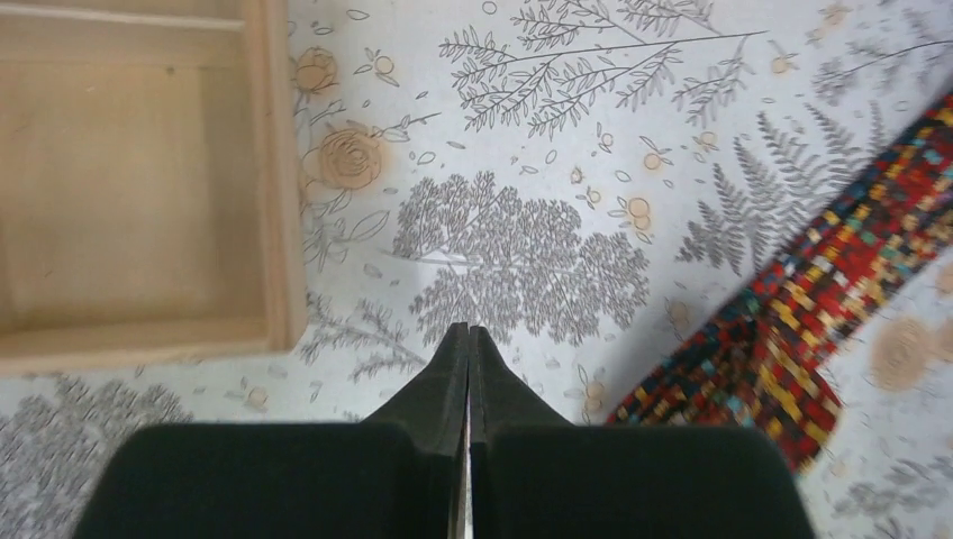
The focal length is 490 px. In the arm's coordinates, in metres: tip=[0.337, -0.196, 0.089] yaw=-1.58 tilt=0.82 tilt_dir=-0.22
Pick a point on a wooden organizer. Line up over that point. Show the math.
Wooden organizer: pixel (153, 268)
Where the gripper would land: (436, 301)
Error right in the image ≈ -0.119 m
Error up in the image ≈ 0.016 m
Image right, in the arm's axes = (cos(yaw), sin(yaw)) = (cos(-1.58), sin(-1.58)) = (-0.009, -1.000)
Image up, in the arm's axes = (-sin(yaw), cos(yaw)) = (1.000, -0.009)
Move = error right × image right + error up × image up = -0.119 × (-0.009, -1.000) + 0.016 × (1.000, -0.009) = (0.017, 0.119) m
Target = tip + move = (0.337, -0.196) + (0.017, 0.119) = (0.354, -0.077) m
Distance to move = √(0.017² + 0.119²) = 0.120 m
Lined up to begin with (within 0.02 m)? 0.120 ≥ 0.02, so no
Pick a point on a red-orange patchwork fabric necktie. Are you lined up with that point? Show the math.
Red-orange patchwork fabric necktie: pixel (740, 376)
Where the gripper would land: (436, 301)
Error right in the image ≈ 0.128 m
Error up in the image ≈ -0.031 m
Image right, in the arm's axes = (cos(yaw), sin(yaw)) = (cos(-1.58), sin(-1.58)) = (-0.009, -1.000)
Image up, in the arm's axes = (-sin(yaw), cos(yaw)) = (1.000, -0.009)
Move = error right × image right + error up × image up = 0.128 × (-0.009, -1.000) + (-0.031) × (1.000, -0.009) = (-0.032, -0.128) m
Target = tip + move = (0.337, -0.196) + (-0.032, -0.128) = (0.305, -0.324) m
Distance to move = √((-0.032)² + (-0.128)²) = 0.132 m
Lined up (within 0.02 m)? 0.132 ≥ 0.02, so no
